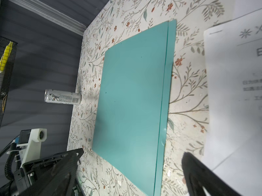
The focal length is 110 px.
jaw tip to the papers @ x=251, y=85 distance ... 14.8 cm.
